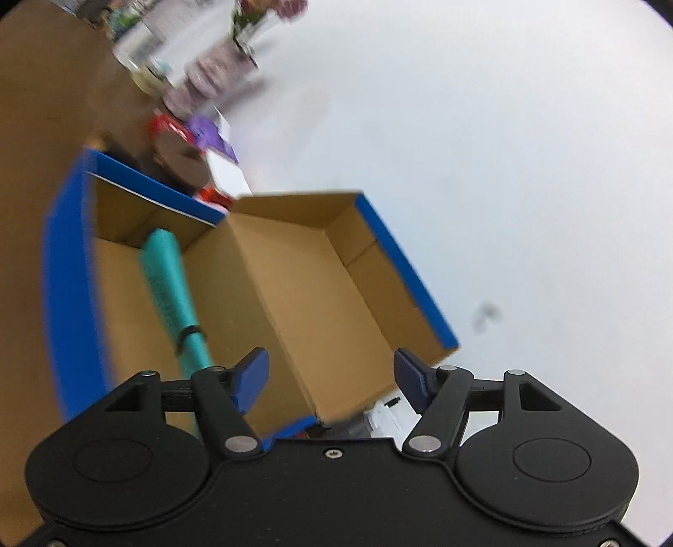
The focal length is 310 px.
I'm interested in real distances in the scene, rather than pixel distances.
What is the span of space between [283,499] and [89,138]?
1.303 ft

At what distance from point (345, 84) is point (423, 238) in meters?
0.434

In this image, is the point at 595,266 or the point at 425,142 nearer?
the point at 595,266

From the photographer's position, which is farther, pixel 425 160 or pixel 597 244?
pixel 425 160

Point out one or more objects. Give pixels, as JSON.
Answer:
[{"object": "shopping bag", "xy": [175, 295]}]

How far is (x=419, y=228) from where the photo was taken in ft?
1.769

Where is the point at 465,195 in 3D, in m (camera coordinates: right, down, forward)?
(0.240, -0.146, 0.514)

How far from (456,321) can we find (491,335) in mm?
66

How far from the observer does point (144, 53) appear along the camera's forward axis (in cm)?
48.0

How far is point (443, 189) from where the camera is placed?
0.531m

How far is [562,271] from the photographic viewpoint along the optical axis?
426 mm

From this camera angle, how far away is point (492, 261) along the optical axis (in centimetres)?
48.1

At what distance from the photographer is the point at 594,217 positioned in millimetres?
406

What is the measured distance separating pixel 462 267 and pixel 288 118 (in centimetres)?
53.8

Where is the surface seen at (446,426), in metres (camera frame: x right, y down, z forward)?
(0.026, 0.034, 0.062)

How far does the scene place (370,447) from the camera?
0.184 feet

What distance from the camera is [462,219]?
1.678 ft
